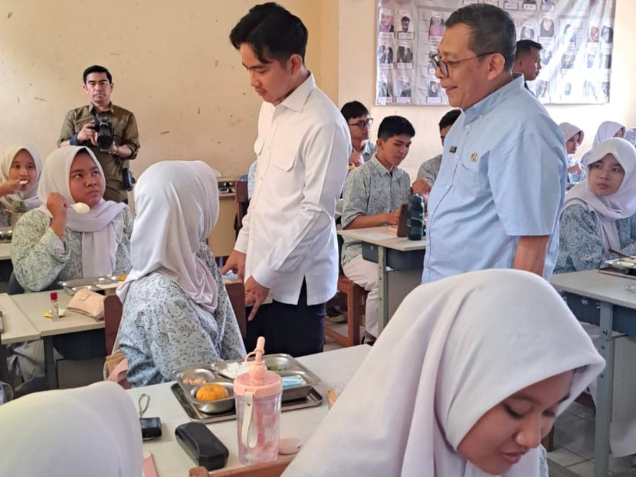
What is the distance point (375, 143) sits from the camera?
629cm

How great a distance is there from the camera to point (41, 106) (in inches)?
212

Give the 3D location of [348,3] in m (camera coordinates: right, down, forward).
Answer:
(0.26, -2.06, 5.94)

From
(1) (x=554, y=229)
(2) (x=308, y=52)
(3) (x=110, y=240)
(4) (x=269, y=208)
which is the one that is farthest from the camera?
(2) (x=308, y=52)

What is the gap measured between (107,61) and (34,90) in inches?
24.6

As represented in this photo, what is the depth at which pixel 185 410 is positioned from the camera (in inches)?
62.0

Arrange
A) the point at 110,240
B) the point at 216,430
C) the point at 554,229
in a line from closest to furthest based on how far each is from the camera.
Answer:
the point at 216,430 < the point at 554,229 < the point at 110,240

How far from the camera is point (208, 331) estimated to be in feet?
6.28

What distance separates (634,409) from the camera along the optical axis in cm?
264

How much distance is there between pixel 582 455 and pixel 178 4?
4.69 m

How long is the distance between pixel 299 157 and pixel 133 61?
3.85 meters

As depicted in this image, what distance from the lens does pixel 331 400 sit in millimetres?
1564

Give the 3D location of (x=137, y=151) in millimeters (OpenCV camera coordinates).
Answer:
(-1499, -719, 5641)

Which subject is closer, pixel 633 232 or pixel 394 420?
pixel 394 420

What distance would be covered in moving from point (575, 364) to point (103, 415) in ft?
1.98

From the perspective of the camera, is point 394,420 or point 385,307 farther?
point 385,307

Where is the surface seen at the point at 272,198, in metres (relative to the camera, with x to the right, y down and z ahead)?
(-0.16, -0.14, 2.37)

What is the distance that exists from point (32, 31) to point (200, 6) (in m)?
1.39

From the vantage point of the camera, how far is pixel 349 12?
19.5ft

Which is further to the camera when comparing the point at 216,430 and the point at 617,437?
the point at 617,437

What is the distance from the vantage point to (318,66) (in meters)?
6.25

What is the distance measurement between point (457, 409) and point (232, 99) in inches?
216

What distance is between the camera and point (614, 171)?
11.3ft
